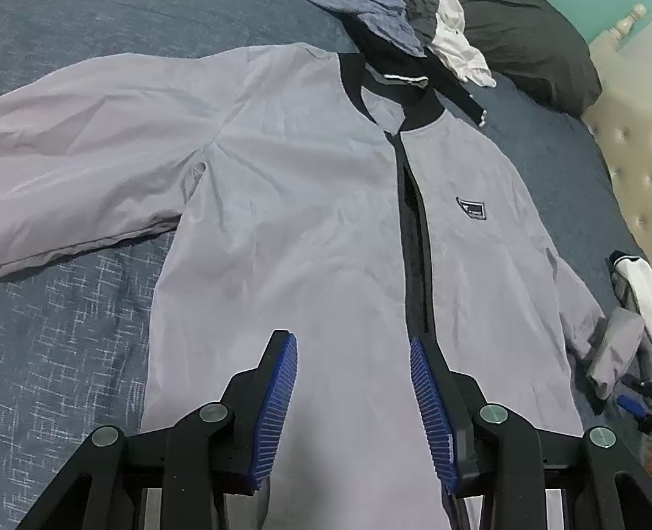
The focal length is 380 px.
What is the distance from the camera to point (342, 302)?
310mm

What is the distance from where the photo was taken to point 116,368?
21.4cm

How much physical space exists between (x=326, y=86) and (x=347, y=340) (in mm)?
302

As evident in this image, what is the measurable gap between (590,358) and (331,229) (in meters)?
0.44

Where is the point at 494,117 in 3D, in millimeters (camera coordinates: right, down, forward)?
(360, -315, 710)

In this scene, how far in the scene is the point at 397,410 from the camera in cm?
28.3

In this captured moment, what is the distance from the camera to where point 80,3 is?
0.31m

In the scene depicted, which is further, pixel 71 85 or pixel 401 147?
pixel 401 147

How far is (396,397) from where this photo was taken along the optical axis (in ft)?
0.95

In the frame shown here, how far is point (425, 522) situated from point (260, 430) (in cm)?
25.2

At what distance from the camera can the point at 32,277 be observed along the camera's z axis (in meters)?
0.20

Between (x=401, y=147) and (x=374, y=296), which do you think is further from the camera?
(x=401, y=147)

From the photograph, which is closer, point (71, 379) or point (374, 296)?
point (71, 379)

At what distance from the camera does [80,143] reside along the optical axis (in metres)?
0.23

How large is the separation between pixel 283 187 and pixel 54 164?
0.19 metres

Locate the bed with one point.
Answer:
(15,8)

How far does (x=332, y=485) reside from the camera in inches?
9.24

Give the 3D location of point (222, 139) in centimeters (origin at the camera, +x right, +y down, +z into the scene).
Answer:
(-8.7, -10.3, 29.4)
